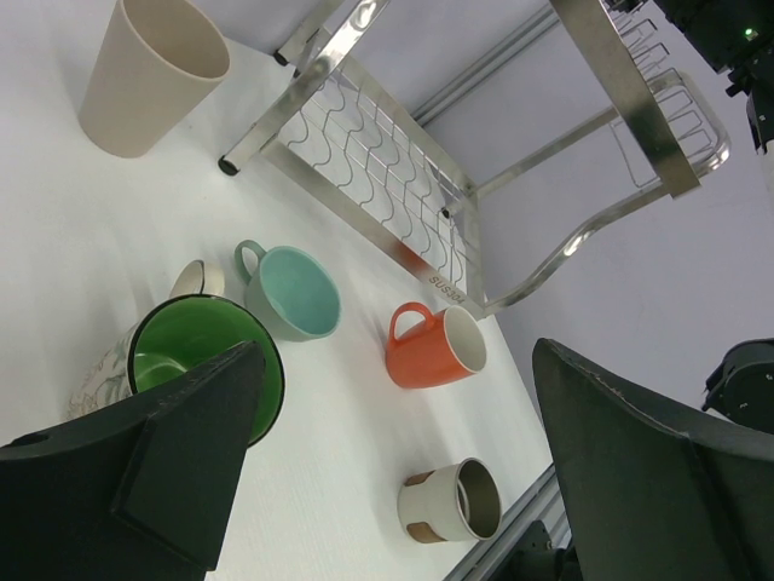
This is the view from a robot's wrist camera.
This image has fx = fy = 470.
(1) If the robot grabbed the green-lined mug located at (292, 293) when it meant to grab the beige cup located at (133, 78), did it err to the right or left?
Solution: Right.
(2) Which would a vertical shutter slit moving right-to-left across the frame expose first, the green-lined mug located at (292, 293) or the beige cup?
Solution: The green-lined mug.
(3) In a NumPy image array indexed as img[row, col] with row 0 at the top, is the row index of the orange mug located at (442, 350) smaller than that of the beige cup?
Solution: No.
